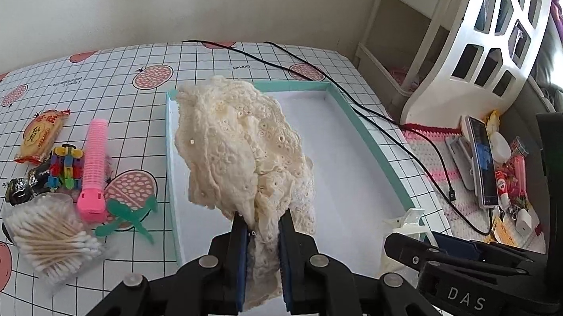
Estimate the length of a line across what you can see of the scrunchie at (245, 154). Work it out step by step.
Physical span ~ 6.3 cm
Edge pixels: (200, 205), (304, 153)
Span in the image = sqrt((304 - 200)**2 + (205 - 153)**2) = 116 px
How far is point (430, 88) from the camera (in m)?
0.29
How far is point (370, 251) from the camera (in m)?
0.21
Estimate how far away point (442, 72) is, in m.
0.27
